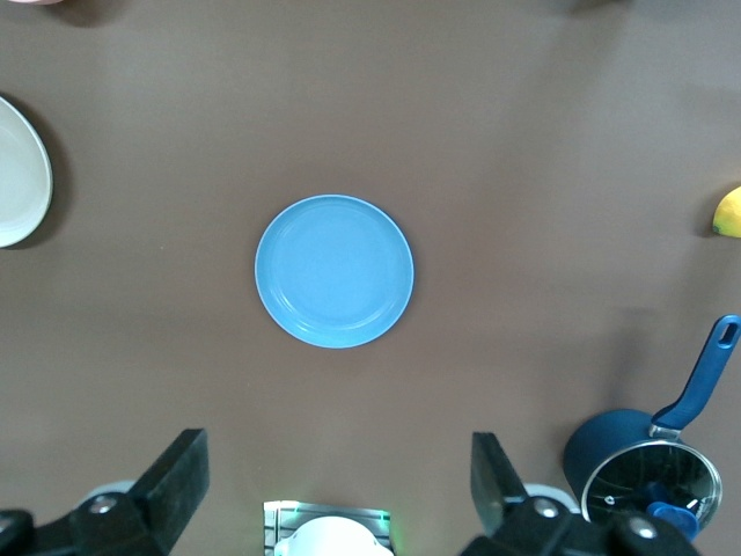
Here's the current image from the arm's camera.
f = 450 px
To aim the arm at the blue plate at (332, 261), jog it 0.037 metres to the left and 0.036 metres up.
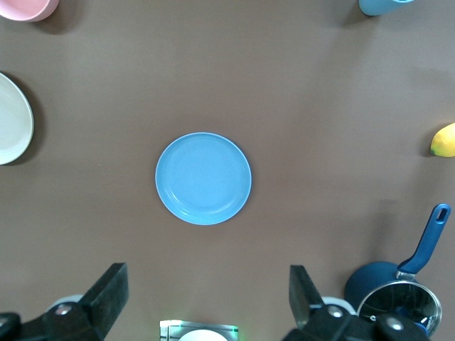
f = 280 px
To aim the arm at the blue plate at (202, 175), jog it 0.041 metres to the left and 0.002 metres up.
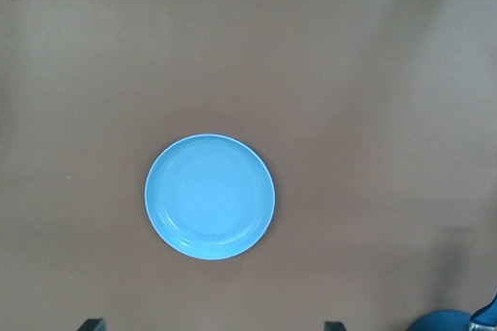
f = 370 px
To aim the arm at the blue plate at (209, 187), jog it 0.037 metres to the left and 0.025 metres up.
